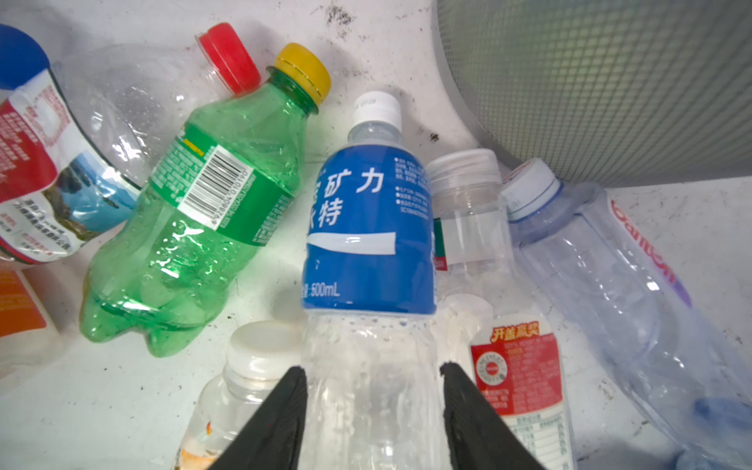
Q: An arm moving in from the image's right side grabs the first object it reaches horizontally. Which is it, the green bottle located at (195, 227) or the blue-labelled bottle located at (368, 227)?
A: The blue-labelled bottle
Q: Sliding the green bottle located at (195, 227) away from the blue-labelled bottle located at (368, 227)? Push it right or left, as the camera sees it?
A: Left
